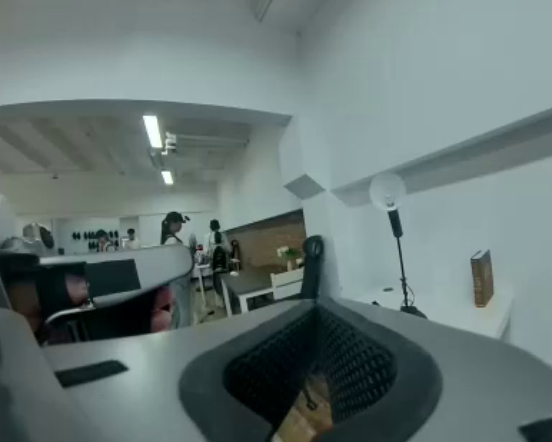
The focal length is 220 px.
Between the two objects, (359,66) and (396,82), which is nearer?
(396,82)

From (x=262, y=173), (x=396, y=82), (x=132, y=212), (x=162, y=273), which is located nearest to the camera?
(x=162, y=273)

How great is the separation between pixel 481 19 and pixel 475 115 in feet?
1.463

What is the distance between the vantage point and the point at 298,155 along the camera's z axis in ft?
5.209

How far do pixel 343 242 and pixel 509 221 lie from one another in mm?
1069

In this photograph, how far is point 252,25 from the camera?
1.534 metres

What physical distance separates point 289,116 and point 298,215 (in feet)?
3.955

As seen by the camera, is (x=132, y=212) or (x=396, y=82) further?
(x=132, y=212)

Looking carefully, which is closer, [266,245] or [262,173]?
[262,173]

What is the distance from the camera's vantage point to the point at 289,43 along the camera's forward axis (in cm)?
167.4

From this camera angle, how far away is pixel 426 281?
102.1cm

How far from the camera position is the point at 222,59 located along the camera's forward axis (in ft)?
4.692

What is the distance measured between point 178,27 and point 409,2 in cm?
170.4

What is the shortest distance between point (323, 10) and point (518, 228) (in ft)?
7.052

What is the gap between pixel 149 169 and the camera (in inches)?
232.14

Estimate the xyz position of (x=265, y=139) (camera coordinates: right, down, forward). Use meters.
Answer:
(-0.176, -1.137, 2.921)

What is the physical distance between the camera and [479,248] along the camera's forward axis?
28.99 inches

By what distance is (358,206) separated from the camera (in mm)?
1495

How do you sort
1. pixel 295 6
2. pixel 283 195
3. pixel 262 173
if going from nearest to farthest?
pixel 295 6 < pixel 283 195 < pixel 262 173

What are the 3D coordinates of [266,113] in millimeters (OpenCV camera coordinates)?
(-95, -831, 1572)

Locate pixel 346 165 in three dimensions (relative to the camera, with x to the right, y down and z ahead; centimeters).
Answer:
(46.6, -37.0, 134.6)

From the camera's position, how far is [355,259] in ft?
5.099

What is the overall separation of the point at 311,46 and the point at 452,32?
1.374m
